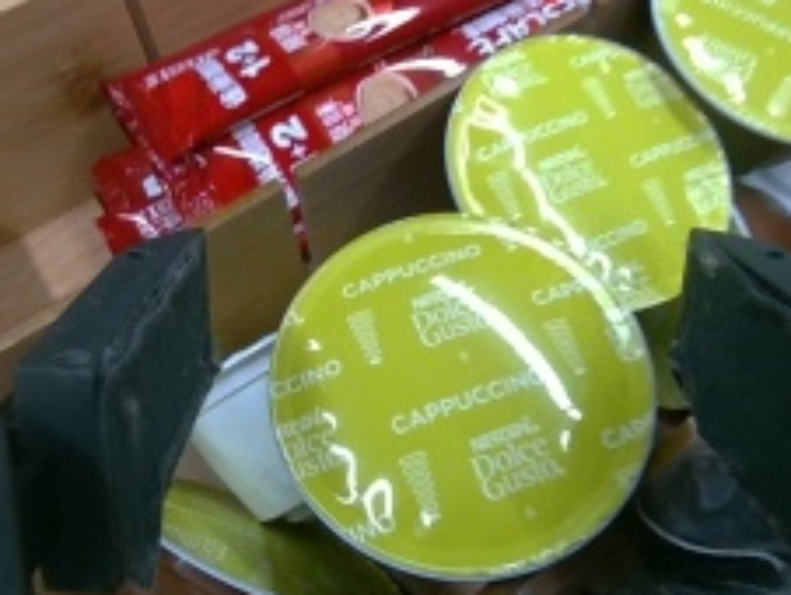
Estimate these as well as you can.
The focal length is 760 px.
How wide do my fingers need to spread to hold the lid at <463, 400>?
(A) 5.1 cm (B) 7.9 cm
Answer:
A
